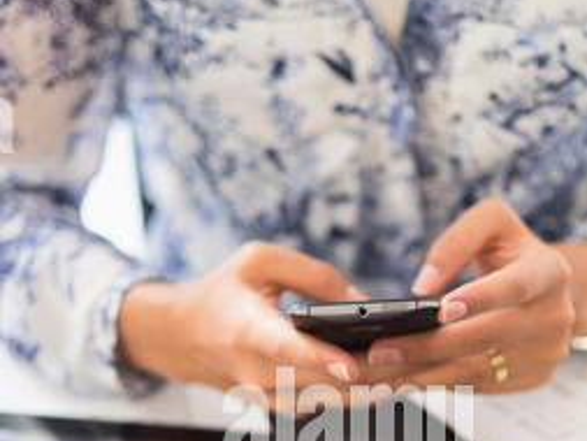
> The black smartphone at column 365, row 319 is how far from the camera in mm? Digits only.
766
